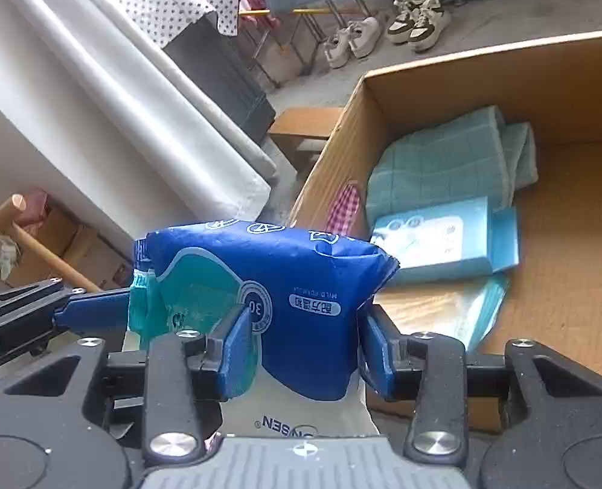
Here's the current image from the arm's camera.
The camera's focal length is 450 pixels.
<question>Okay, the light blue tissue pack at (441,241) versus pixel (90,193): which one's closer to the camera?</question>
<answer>Between pixel (90,193) and the light blue tissue pack at (441,241), the nearer to the camera turns out to be the light blue tissue pack at (441,241).</answer>
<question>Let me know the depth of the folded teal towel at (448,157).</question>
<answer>The estimated depth of the folded teal towel at (448,157) from the camera is 39.6 cm.</answer>
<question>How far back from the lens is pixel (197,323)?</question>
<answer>The z-distance from the camera to pixel (197,323) is 16.9 cm.</answer>
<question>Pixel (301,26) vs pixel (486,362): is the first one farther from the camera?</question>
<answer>yep</answer>
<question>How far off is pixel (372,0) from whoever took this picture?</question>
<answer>From where the picture was taken, pixel (372,0) is about 176.5 cm away.</answer>
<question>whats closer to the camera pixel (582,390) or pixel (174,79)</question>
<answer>Of pixel (582,390) and pixel (174,79), the shallower in depth is pixel (582,390).</answer>
